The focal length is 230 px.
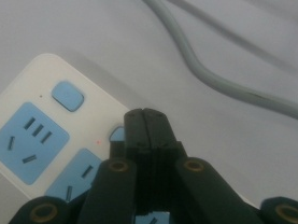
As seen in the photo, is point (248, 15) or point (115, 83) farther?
point (248, 15)

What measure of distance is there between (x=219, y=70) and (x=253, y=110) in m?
0.036

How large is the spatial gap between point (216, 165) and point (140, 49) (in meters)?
0.096

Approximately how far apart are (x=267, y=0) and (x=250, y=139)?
109 millimetres

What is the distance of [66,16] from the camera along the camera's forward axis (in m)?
0.170

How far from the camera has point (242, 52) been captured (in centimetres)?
17.7

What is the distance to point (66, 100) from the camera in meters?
0.127

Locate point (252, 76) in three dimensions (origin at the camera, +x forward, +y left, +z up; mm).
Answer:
(174, -72, 25)

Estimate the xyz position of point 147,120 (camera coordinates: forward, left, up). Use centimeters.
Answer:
(10.1, 0.1, -0.3)

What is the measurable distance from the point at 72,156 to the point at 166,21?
0.390 ft

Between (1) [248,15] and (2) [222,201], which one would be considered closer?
(2) [222,201]

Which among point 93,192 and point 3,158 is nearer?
point 93,192

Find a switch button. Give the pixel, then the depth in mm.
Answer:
(117, 134), 126 mm

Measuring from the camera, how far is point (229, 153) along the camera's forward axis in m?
0.161

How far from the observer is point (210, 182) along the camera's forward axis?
0.067 metres

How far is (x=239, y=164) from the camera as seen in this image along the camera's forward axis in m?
0.160

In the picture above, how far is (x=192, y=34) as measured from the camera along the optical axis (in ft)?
0.578

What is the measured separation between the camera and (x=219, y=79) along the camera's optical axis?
6.59 inches
